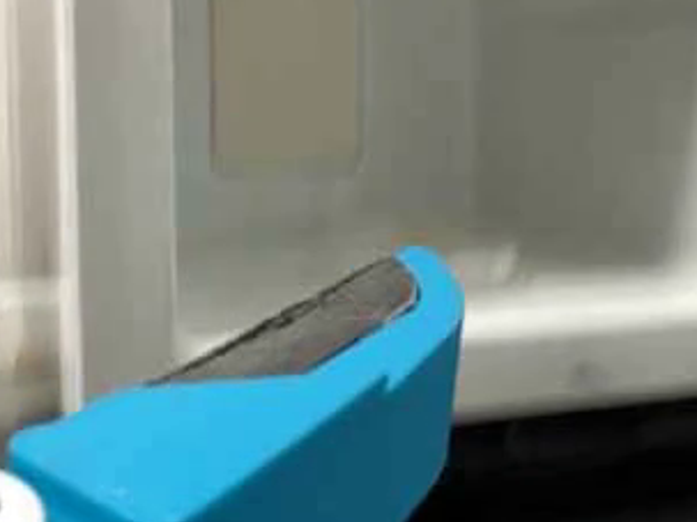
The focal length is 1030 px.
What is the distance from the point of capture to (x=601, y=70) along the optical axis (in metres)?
0.504

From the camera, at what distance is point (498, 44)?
22.32 inches

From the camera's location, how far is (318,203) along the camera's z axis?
0.560 metres

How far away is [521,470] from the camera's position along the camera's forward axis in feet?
1.338

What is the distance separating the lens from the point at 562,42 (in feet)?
1.724

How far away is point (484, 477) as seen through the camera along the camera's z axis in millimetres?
404

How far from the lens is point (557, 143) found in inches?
21.08
